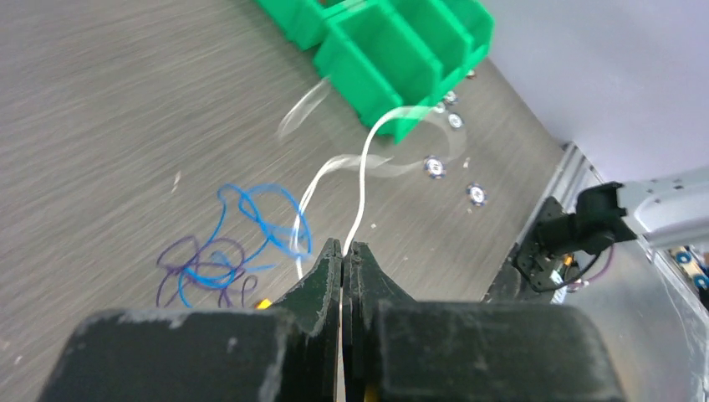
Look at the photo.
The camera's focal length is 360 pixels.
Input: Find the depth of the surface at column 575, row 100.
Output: Depth: 76.6 cm.
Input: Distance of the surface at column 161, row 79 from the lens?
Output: Close to 41.1 cm.
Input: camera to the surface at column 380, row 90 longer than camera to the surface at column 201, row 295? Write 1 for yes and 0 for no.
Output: 1
